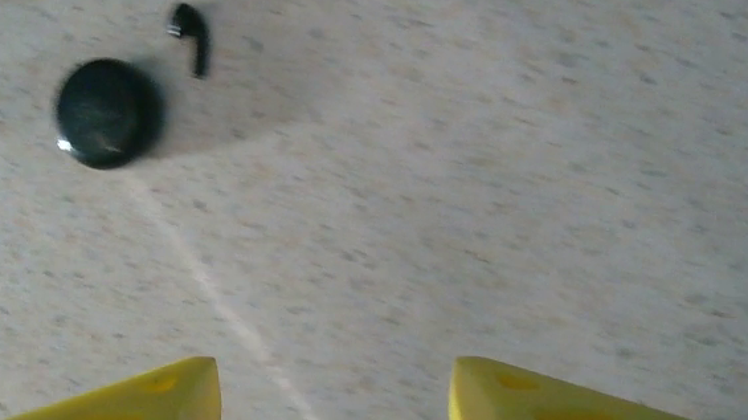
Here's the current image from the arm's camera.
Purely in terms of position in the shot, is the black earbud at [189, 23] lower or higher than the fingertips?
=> Higher.
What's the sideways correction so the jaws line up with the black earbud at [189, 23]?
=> Left by 6.1 cm.
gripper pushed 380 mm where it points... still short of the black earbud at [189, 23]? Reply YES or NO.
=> NO.
